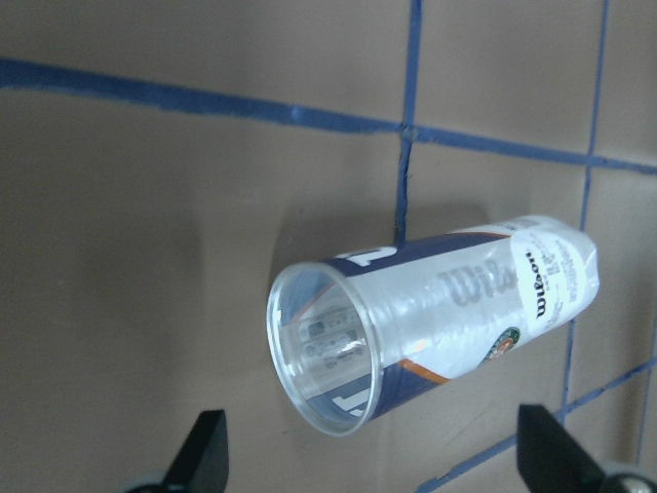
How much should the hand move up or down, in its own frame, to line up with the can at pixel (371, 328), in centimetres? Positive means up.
2.4
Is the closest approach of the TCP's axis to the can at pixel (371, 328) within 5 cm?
yes
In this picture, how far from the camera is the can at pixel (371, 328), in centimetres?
18.4
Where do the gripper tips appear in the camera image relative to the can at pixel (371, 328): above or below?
below
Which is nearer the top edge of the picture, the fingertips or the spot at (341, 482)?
the fingertips
